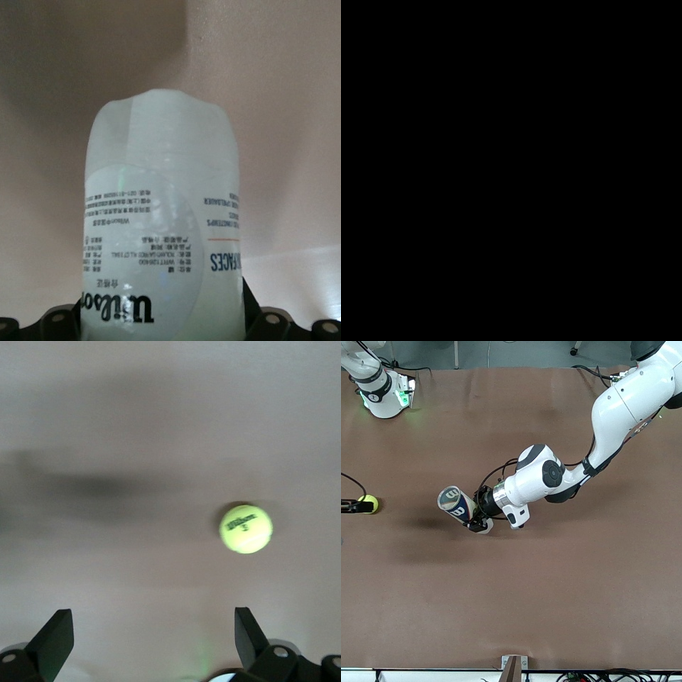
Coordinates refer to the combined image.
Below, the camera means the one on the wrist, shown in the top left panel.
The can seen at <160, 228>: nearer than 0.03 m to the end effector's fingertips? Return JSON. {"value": false}
